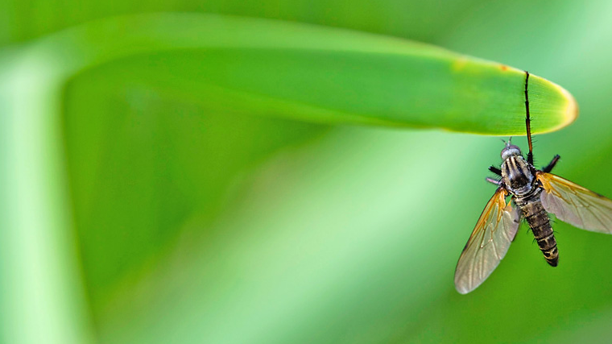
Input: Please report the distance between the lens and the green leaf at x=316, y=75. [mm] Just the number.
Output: 66
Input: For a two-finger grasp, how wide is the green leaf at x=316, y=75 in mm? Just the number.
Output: 7
